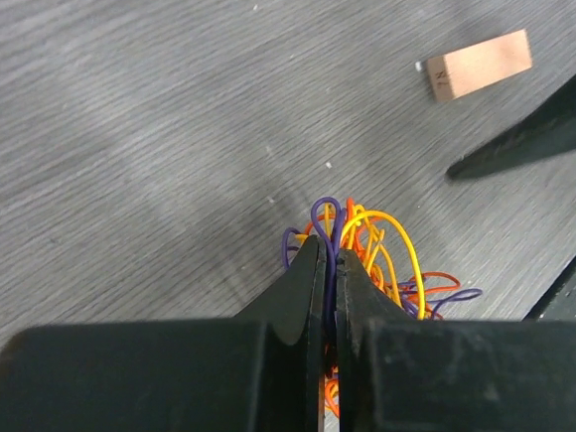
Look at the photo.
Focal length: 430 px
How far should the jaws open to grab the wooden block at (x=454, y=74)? 2.4 cm
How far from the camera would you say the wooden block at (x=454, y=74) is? 23.6 cm or so.
